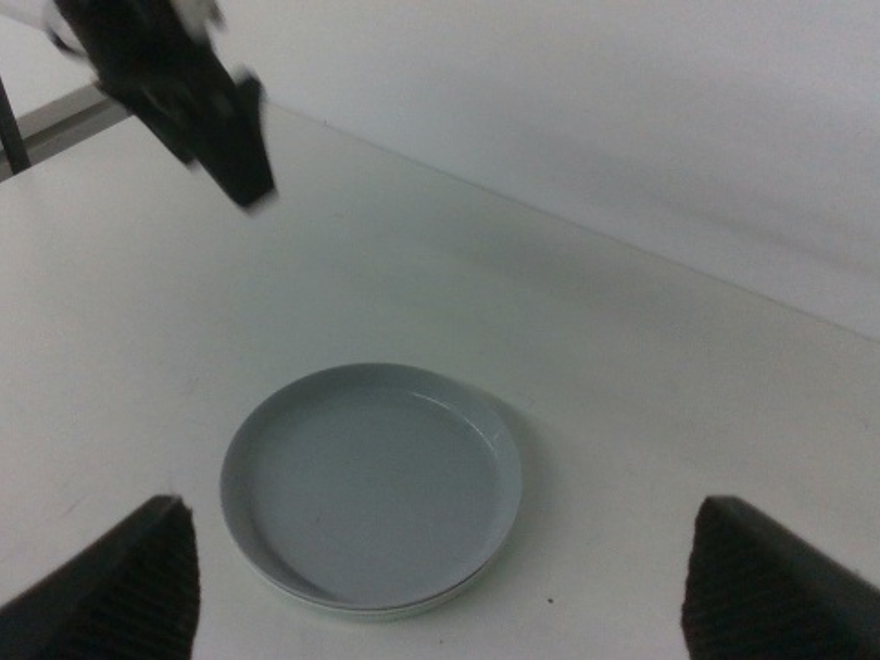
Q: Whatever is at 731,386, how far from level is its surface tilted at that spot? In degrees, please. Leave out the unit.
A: 0
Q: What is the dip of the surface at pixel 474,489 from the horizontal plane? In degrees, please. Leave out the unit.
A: 1
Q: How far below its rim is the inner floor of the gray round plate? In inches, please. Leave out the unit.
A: 0.5
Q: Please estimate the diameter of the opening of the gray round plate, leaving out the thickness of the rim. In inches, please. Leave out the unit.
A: 6.9
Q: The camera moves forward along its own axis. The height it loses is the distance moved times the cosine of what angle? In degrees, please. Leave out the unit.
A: 48
